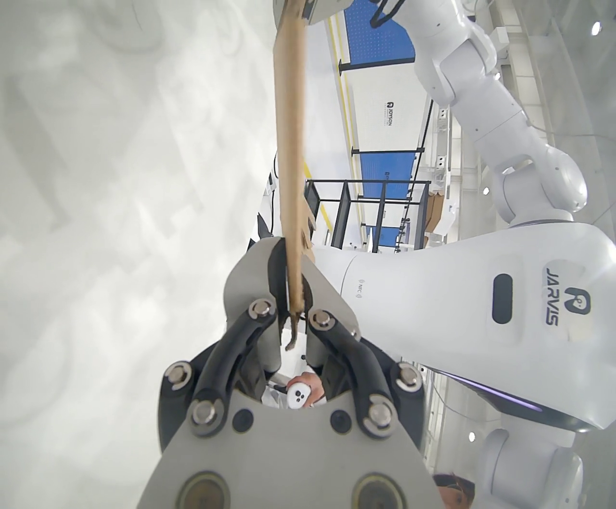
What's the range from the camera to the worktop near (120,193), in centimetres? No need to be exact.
20 centimetres.
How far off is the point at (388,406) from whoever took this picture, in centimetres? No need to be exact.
6 centimetres.
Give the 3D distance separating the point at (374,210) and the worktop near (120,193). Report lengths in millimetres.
4593 millimetres.
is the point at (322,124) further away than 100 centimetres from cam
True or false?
True.
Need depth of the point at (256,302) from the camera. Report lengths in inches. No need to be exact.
4 inches.
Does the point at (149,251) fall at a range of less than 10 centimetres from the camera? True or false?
False.
